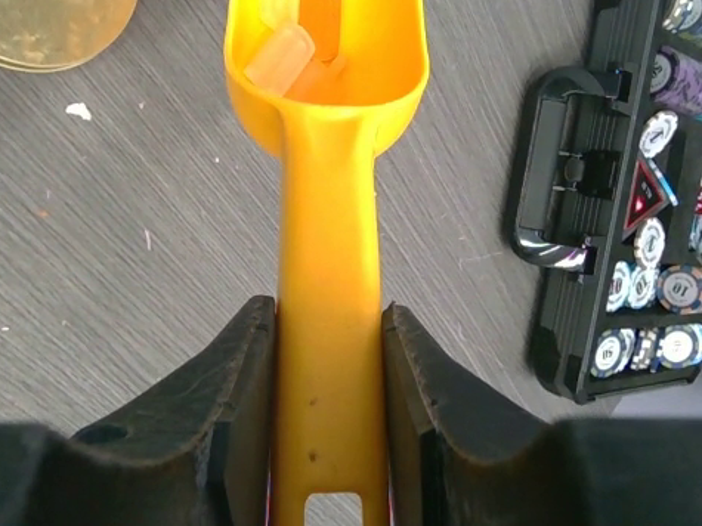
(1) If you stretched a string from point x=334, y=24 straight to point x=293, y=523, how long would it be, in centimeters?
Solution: 16.0
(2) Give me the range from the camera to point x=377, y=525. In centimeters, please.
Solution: 10.9
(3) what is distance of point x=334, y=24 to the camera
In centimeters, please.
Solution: 21.0
